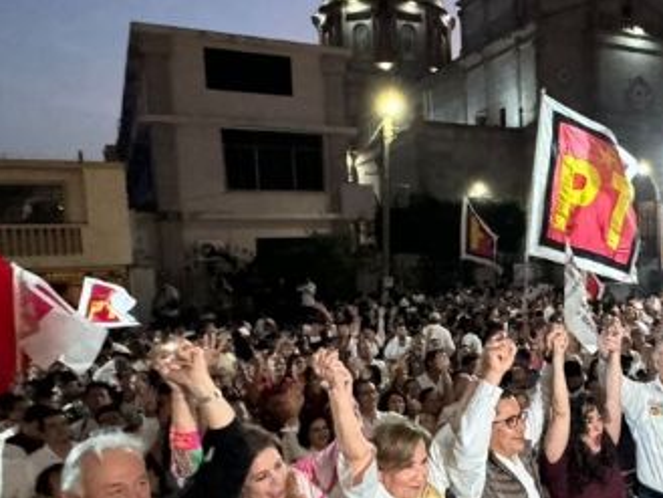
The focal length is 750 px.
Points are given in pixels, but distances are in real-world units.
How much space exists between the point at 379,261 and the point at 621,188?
85.5ft

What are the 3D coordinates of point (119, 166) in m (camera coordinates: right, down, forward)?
(-5.97, -2.37, 24.98)

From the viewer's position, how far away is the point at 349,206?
3044 cm

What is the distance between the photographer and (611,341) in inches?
150

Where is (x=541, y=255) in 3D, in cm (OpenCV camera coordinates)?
(131, 3, 456)

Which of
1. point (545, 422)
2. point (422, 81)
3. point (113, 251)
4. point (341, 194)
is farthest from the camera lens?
point (422, 81)

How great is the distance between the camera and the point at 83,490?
2.68 m

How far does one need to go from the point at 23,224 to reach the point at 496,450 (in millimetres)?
23502

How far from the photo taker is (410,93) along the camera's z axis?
51.9m

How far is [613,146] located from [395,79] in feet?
158

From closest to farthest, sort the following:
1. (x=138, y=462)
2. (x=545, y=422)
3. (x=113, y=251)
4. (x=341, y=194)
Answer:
(x=138, y=462), (x=545, y=422), (x=113, y=251), (x=341, y=194)

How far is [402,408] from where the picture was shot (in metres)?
7.38

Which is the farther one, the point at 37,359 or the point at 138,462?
the point at 37,359

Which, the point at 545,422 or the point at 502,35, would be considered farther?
the point at 502,35

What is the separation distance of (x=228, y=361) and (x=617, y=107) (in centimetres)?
3789

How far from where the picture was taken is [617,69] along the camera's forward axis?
41.4 metres

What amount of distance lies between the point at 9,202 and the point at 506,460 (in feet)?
79.1

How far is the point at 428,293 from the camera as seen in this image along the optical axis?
106 ft

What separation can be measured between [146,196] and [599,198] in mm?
28829

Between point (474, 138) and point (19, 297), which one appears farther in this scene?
point (474, 138)

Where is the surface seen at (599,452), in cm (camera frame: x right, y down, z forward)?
(138, 106, 364)

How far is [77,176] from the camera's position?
25195 millimetres

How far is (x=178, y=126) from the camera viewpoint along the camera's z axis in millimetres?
28731
